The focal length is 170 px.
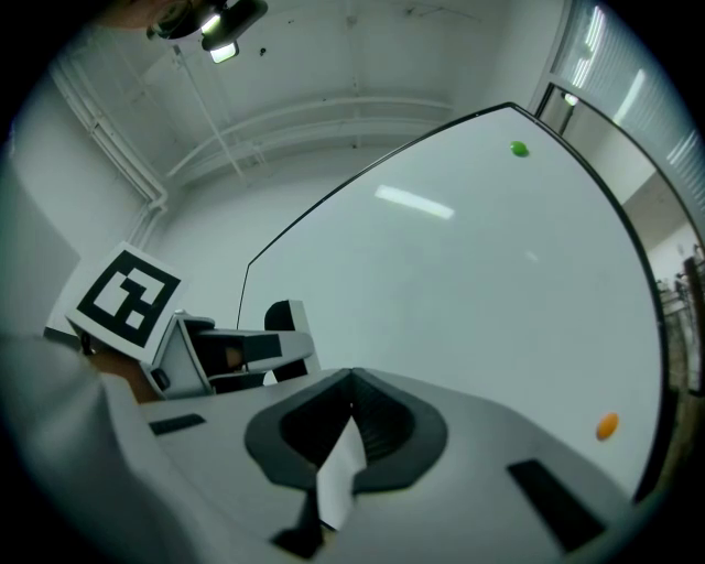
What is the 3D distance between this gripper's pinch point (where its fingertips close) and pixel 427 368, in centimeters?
14.1

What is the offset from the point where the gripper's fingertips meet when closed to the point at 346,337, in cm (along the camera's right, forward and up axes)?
(-0.7, 17.8, -4.0)

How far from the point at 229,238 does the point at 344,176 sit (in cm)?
129.1

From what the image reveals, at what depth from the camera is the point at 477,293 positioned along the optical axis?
0.582 feet

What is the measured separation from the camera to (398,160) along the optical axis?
329mm

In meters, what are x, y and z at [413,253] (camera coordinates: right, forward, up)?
(0.093, 0.249, 0.049)

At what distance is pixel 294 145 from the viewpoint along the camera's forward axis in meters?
1.717

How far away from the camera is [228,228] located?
136.2 cm

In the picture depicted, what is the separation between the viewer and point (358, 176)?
405 millimetres

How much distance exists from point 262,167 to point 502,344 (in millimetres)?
2577

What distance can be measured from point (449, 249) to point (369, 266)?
0.138m

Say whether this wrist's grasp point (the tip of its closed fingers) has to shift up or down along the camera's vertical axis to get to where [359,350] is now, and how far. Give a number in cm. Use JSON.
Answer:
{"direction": "down", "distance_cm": 5.5}

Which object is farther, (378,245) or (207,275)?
(207,275)

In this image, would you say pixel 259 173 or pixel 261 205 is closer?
pixel 261 205

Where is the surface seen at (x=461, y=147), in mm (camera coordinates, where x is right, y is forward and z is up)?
(207, 234, 269)

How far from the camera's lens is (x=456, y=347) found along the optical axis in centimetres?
17.6

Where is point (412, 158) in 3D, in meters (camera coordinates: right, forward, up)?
(0.129, 0.304, 0.281)

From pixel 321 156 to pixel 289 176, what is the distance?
0.497 meters

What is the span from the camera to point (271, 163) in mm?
1724

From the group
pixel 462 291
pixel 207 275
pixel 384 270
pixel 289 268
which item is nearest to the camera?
pixel 462 291

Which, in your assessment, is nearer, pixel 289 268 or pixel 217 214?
pixel 289 268

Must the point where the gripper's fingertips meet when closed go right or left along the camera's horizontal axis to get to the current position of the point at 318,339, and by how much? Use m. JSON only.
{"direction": "left", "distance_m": 0.066}

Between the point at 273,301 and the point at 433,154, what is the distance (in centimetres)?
57.8

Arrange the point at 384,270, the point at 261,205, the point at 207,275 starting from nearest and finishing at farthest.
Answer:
the point at 384,270 < the point at 207,275 < the point at 261,205

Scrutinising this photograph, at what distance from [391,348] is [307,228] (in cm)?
42.5

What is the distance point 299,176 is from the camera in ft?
5.177

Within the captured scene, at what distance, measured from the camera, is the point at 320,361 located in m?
0.308
